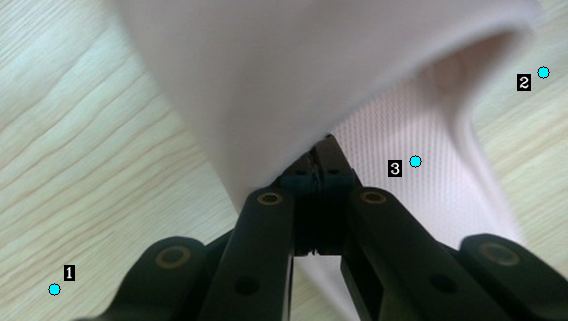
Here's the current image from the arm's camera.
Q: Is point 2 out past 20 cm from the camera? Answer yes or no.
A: No
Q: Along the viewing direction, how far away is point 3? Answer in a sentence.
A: The estimated depth of point 3 from the camera is 14.0 cm.
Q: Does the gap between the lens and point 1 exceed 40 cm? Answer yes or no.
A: No
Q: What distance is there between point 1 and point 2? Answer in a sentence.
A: The Euclidean distance from point 1 to point 2 measures 26.3 cm.
